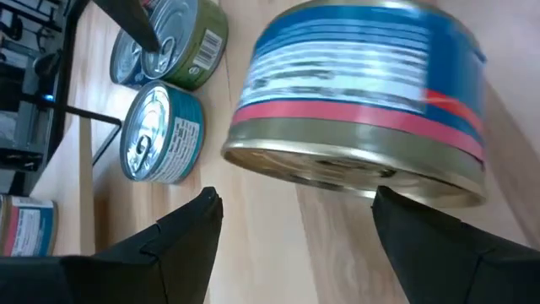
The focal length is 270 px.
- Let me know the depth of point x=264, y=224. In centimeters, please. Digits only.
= 17.2
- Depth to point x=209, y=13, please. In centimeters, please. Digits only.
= 21.9
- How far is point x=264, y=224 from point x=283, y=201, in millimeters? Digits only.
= 20
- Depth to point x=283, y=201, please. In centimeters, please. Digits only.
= 16.5
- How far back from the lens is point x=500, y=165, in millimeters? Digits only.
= 104
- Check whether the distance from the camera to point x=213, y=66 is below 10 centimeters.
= no
